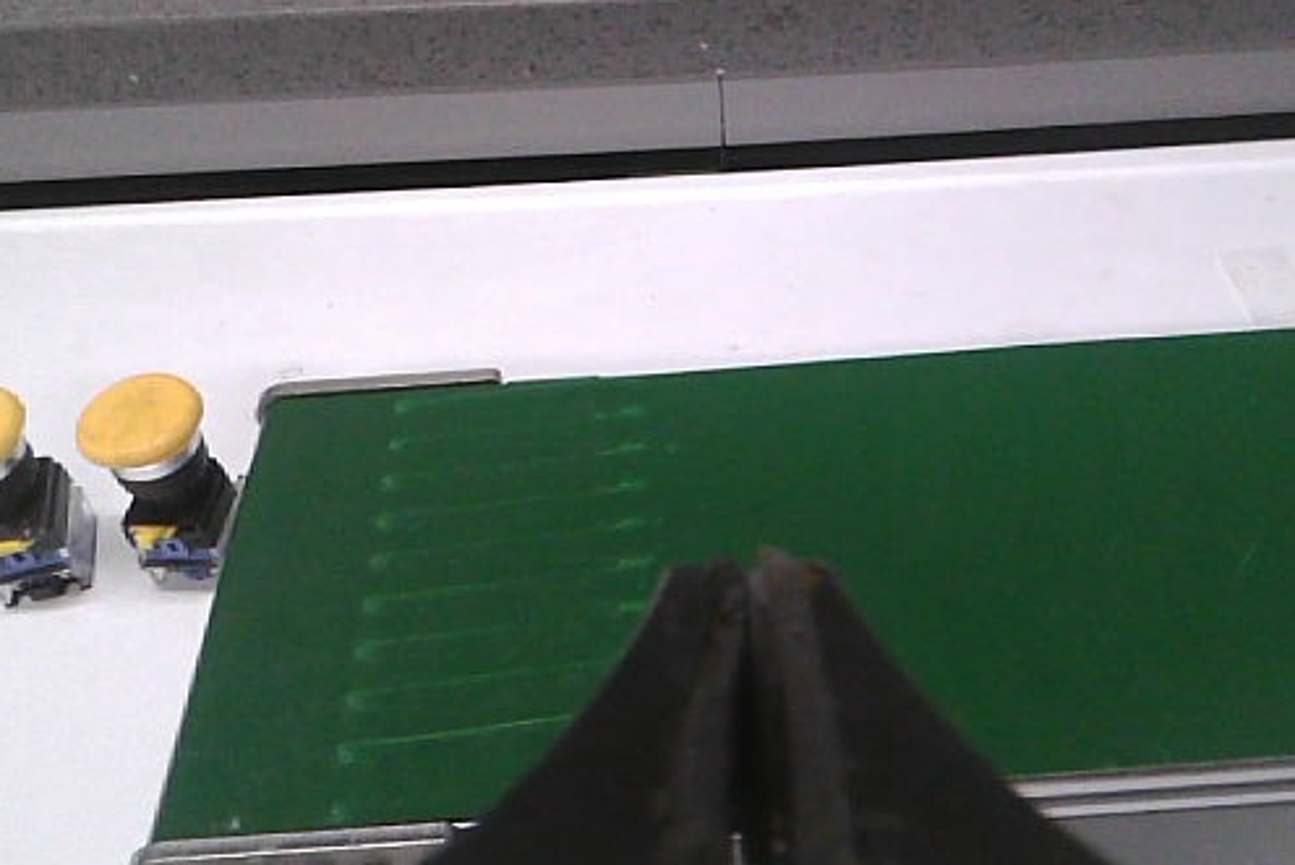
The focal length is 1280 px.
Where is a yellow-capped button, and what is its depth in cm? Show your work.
Pixel: (142, 424)
Opposite edges: (79, 422), (199, 422)
Size in the image = 199 - 79 = 120 px
Actual size ≈ 3.7 cm
Distance = focal length × actual size / size in the image = 1280 × 3.7 / 120 = 39.5 cm
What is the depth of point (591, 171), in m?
0.606
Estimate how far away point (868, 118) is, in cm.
59.2
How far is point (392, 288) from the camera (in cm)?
55.5
